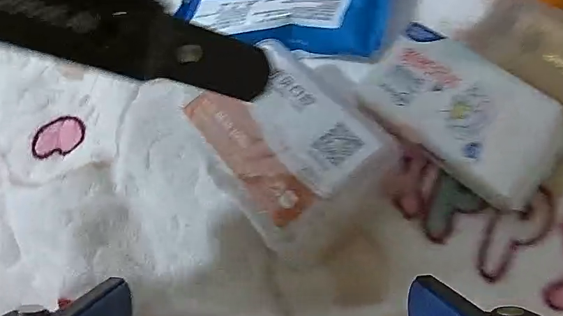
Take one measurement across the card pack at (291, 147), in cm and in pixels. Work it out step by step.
Physical size ≈ 5.5 cm
Edge pixels: (232, 197), (344, 105)
Size in the image = √((344 - 232)² + (197 - 105)²) = 145 px
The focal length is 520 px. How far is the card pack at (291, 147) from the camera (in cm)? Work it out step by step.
Distance = focal length × physical size / size in the image = 520 × 5.5 / 145 = 19.7 cm
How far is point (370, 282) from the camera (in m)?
0.19
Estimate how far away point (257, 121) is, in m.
0.20
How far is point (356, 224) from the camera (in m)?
0.20
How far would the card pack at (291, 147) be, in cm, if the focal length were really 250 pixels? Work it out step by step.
Distance = focal length × physical size / size in the image = 250 × 5.5 / 145 = 9.5 cm
